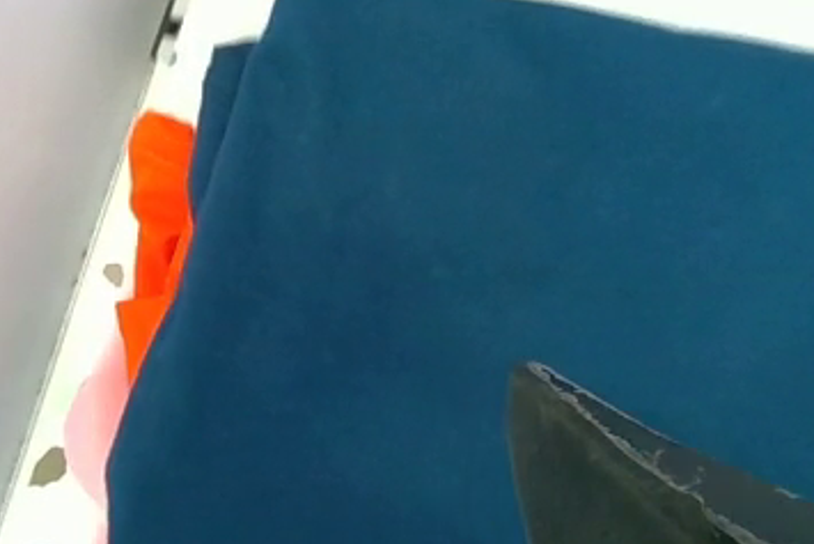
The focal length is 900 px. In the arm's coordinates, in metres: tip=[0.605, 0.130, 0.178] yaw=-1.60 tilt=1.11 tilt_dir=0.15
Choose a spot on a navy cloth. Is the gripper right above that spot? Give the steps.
Navy cloth: pixel (746, 239)
Spot straight below the gripper: (373, 408)
Error right in the image ≈ 0.096 m
Error up in the image ≈ 0.040 m
Image right, in the arm's axes = (cos(yaw), sin(yaw)) = (cos(-1.60), sin(-1.60)) = (-0.029, -1.000)
Image up, in the arm's axes = (-sin(yaw), cos(yaw)) = (1.000, -0.029)
Move = error right × image right + error up × image up = 0.096 × (-0.029, -1.000) + 0.040 × (1.000, -0.029) = (0.037, -0.097) m
Goal = tip + move = (0.605, 0.130) + (0.037, -0.097) = (0.642, 0.033) m
Length of the move = √(0.037² + (-0.097)²) = 0.104 m
Lined up (within 0.02 m)? 0.104 ≥ 0.02, so no
